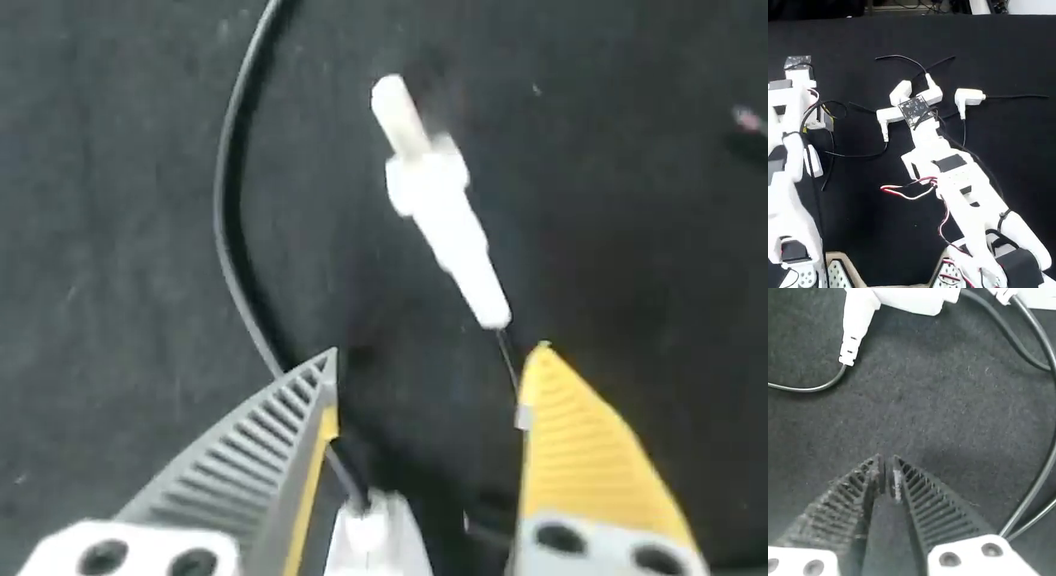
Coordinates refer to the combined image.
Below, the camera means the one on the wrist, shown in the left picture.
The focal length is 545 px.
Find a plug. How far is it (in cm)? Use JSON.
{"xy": [438, 198], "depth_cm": 10.8}
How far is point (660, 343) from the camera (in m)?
0.121
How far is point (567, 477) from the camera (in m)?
0.087
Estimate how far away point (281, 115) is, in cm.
10.5
